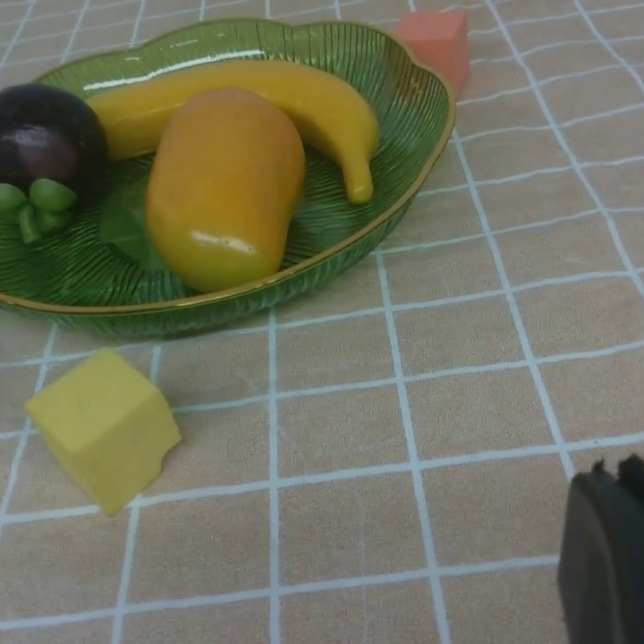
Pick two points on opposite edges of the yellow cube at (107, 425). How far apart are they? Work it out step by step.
Real size ≈ 4.7 cm
Edge pixels: (62, 375), (156, 478)
Size in the image = sqrt((156 - 62)^2 + (478 - 375)^2) = 139 px
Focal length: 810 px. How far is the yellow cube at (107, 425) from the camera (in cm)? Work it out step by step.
Depth = focal length * real size / size in the image = 810 * 4.7 / 139 = 27.4 cm
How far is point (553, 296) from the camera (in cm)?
31.8
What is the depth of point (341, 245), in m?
0.306
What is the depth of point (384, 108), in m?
0.408
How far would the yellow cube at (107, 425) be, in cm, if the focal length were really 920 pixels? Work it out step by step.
Depth = focal length * real size / size in the image = 920 * 4.7 / 139 = 31.1 cm
